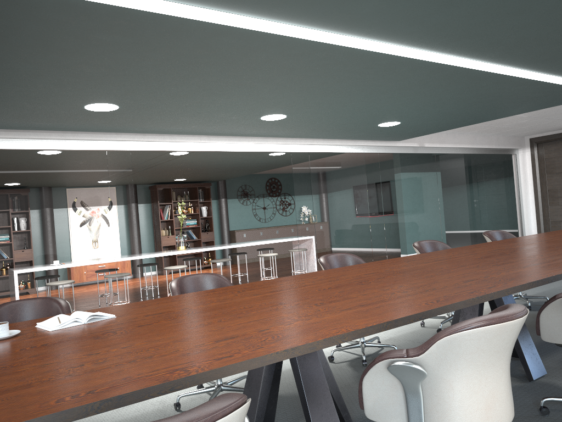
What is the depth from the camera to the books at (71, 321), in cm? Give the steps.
Opposite edges: (36, 326), (104, 312)
Physical size across the line of sight ≈ 30.5 cm
Size in the image = √((104 − 36)² + (326 − 312)²) = 69 px
Focal length ≈ 490 px
Distance = focal length × physical size / size in the image = 490 × 30.5 / 69 = 216.6 cm
